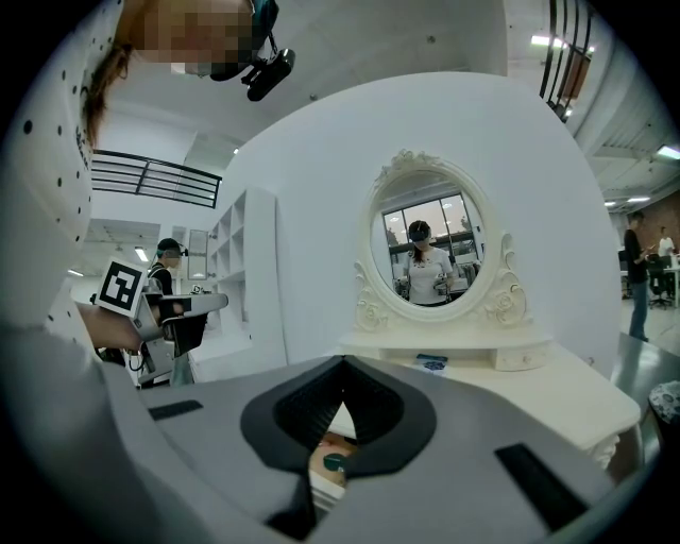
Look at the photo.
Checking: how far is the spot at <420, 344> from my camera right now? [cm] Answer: 47 centimetres
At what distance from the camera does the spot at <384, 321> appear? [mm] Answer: 643 millimetres
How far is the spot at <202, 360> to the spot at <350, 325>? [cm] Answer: 84 centimetres
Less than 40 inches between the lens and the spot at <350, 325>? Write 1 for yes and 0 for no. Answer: 1
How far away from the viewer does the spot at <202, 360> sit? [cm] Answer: 65 centimetres
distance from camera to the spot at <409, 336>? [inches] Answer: 22 inches
